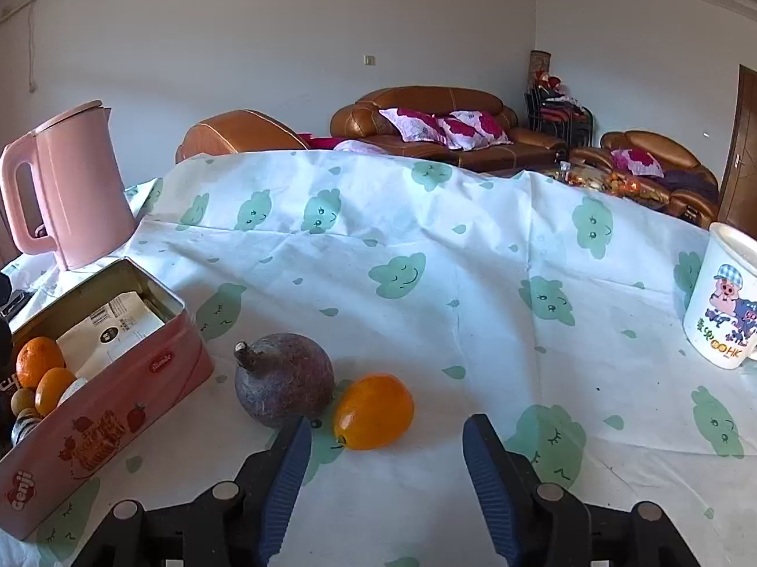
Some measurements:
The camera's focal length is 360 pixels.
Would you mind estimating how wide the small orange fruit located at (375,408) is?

3.6 cm

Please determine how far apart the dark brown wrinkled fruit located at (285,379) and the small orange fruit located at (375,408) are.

4.2 cm

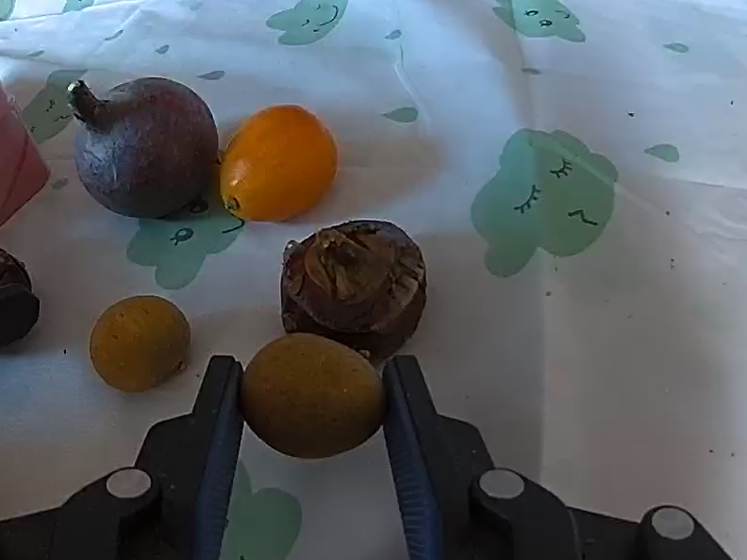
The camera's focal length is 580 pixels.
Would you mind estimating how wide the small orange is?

3.6 cm

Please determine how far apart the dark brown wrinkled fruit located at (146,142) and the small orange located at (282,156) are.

4.3 cm

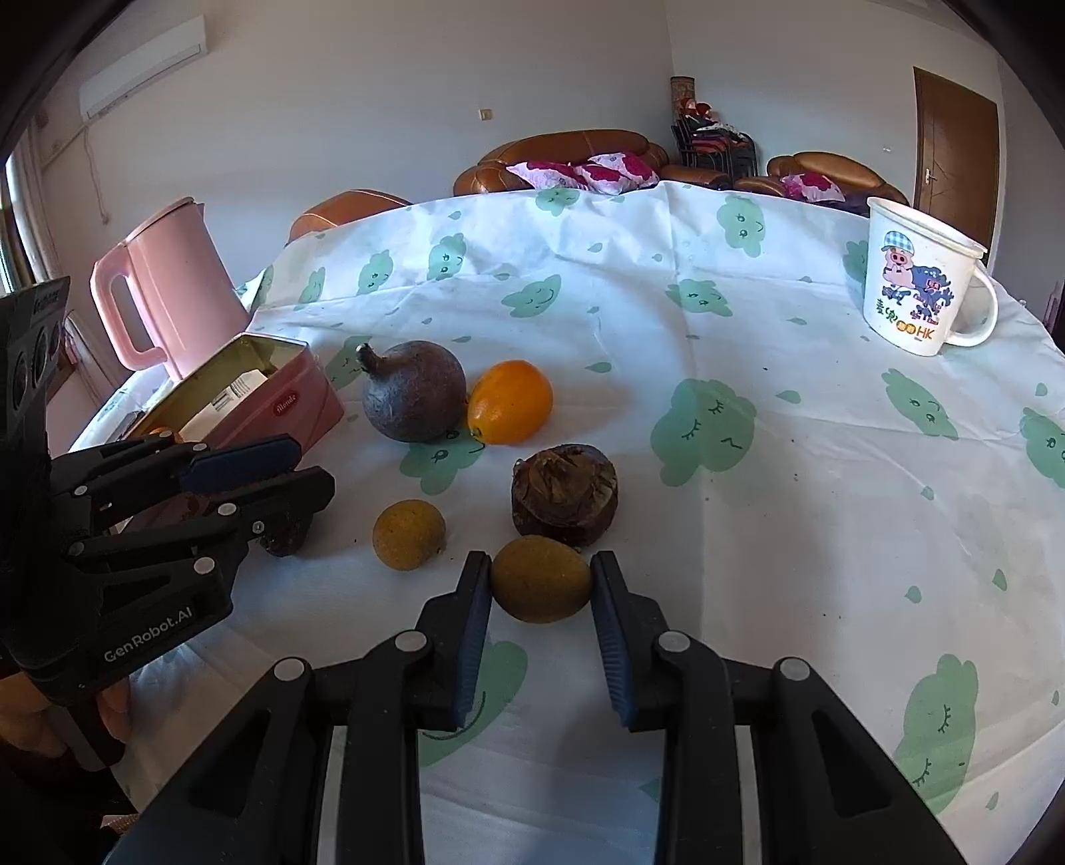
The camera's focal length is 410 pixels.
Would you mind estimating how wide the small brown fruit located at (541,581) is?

2.8 cm

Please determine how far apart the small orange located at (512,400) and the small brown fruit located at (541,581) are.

8.4 cm

